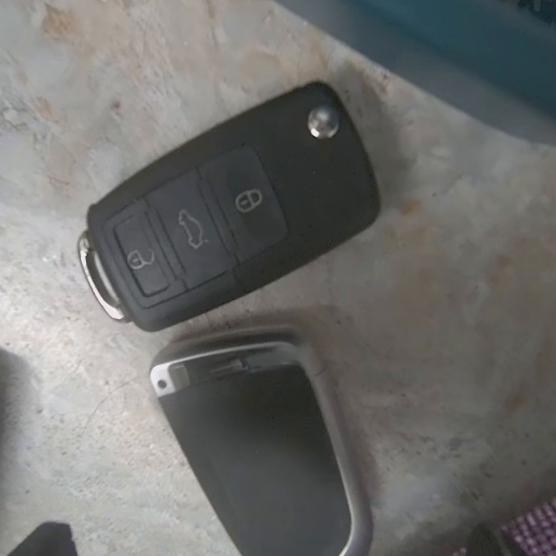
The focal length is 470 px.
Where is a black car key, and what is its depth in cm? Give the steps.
Position in the image: (262, 193)
Edge pixels: (89, 284), (361, 142)
Apparent size = √((361 − 89)² + (284 − 142)²) = 307 px
True size ≈ 7.2 cm
Depth = focal length × true size ÷ apparent size = 470 × 7.2 ÷ 307 = 11.0 cm
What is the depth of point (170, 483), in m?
0.14
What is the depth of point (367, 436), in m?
0.13
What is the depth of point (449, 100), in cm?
11.0
